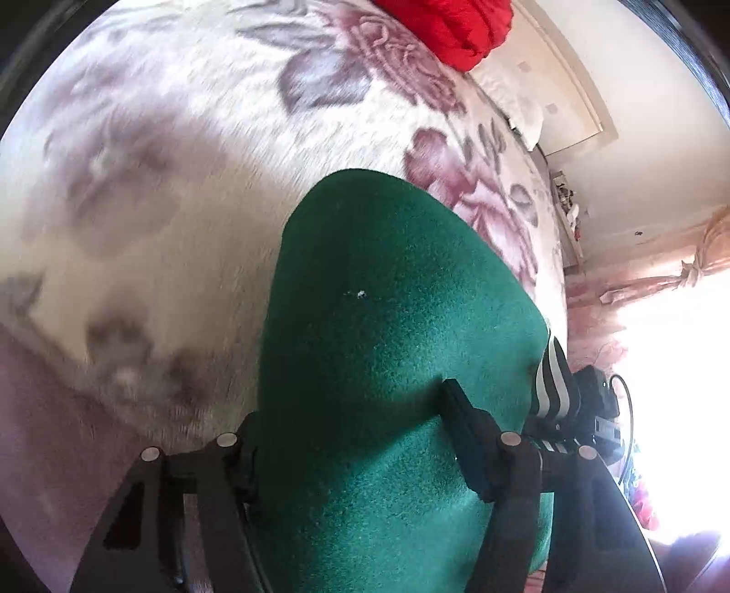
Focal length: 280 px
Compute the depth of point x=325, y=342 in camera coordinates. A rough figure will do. Depth: 10 cm.
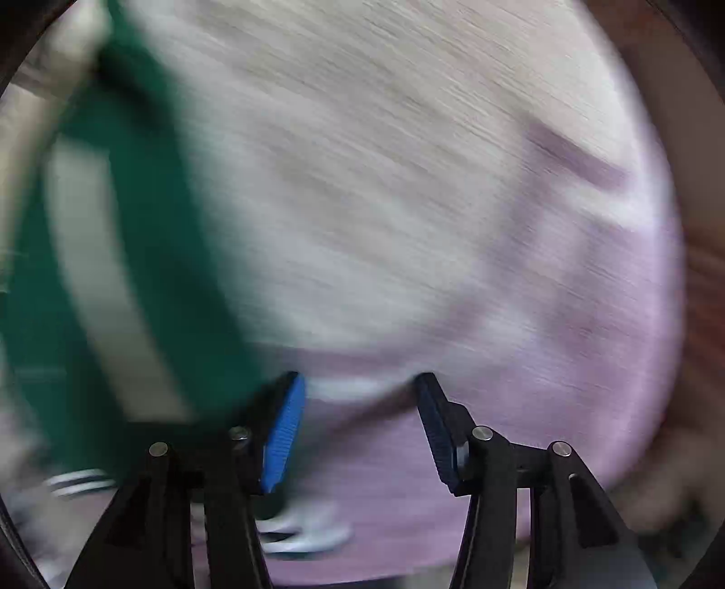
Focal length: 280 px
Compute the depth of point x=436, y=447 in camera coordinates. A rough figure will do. Depth: 8 cm.
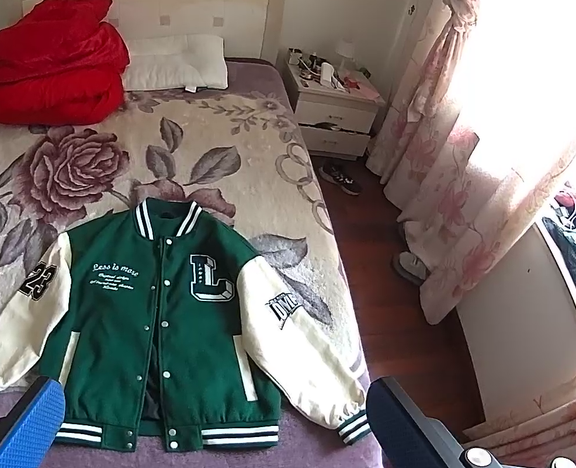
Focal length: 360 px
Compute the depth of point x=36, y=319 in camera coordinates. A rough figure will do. Depth: 75 cm.
